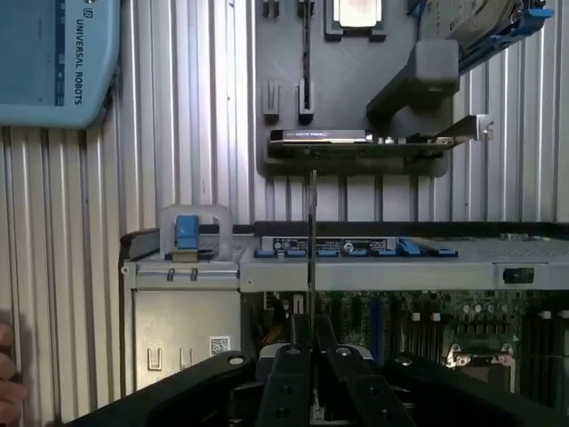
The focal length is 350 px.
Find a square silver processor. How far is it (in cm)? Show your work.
Location: (354, 13)
Edge pixels: (333, 14), (381, 14)
Apparent size = 381 − 333 = 48 px
Physical size ≈ 4.9 cm
Distance from the camera = focal length × physical size / apparent size = 350 × 4.9 / 48 = 35.7 cm
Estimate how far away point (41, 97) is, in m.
0.334
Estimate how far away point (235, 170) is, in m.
0.380
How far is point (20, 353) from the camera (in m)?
0.379
